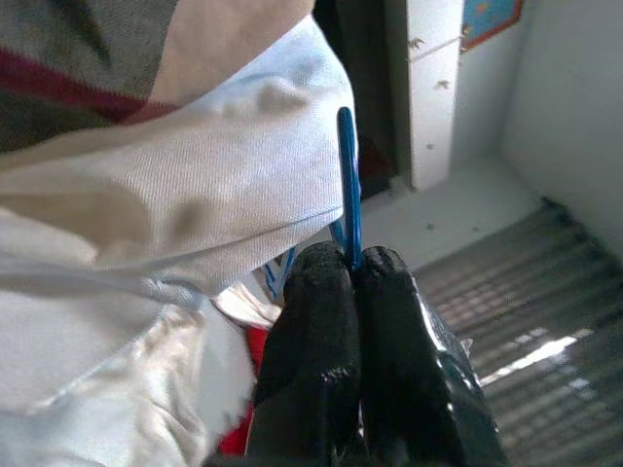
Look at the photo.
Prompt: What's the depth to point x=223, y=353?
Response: 47.9 cm.

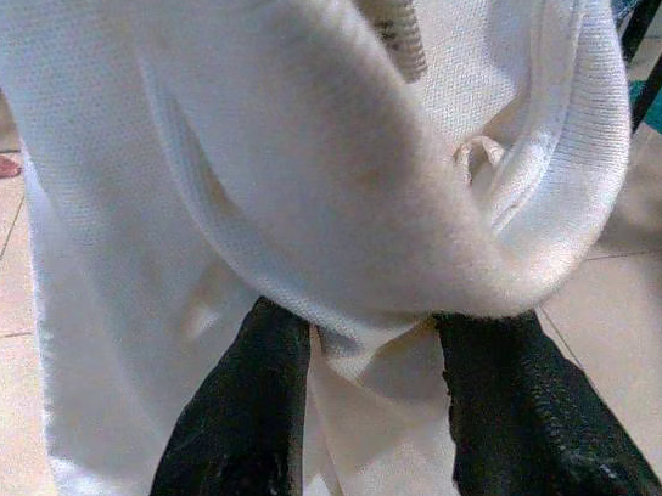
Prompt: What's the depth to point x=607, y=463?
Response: 5.5 cm.

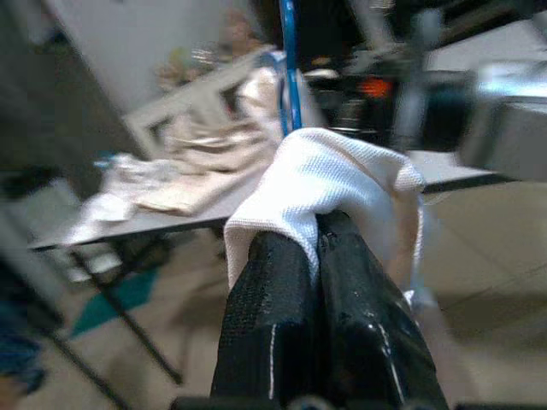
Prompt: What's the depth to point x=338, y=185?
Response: 9.1 cm.

